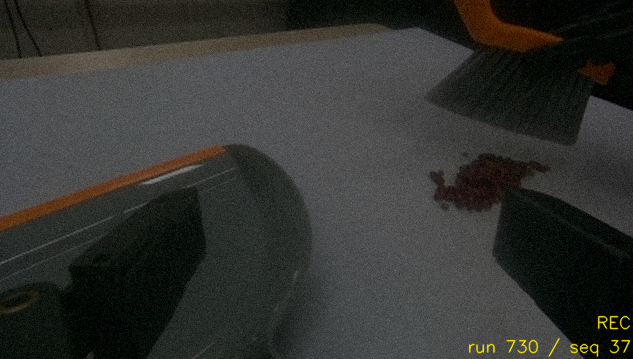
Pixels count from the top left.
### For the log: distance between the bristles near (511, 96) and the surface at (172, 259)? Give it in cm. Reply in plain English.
Measured point to point, the bristles near (511, 96) and the surface at (172, 259) are 28.8 cm apart.

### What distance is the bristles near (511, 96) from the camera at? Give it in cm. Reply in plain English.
In camera coordinates, the bristles near (511, 96) has a depth of 26.7 cm.

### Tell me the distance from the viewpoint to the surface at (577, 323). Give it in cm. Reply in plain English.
The surface at (577, 323) lies at roughly 6.5 cm from the camera.

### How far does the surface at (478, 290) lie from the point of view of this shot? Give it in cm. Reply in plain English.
The surface at (478, 290) sits 18.8 cm from the camera.

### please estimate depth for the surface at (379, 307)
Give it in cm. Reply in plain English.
Measured from the camera, the surface at (379, 307) is 17.1 cm away.

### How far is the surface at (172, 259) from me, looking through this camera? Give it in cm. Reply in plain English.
Relative to the camera, the surface at (172, 259) sits at a depth of 7.2 cm.

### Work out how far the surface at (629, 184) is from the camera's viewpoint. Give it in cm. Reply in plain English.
The surface at (629, 184) lies at roughly 30.8 cm from the camera.

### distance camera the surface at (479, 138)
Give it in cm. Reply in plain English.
The z-distance from the camera to the surface at (479, 138) is 33.1 cm.

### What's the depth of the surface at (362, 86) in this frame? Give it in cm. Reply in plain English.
The surface at (362, 86) is at a depth of 38.4 cm.

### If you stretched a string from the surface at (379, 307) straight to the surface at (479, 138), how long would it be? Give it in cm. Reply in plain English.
As the crow flies, the surface at (379, 307) to the surface at (479, 138) is 23.6 cm.

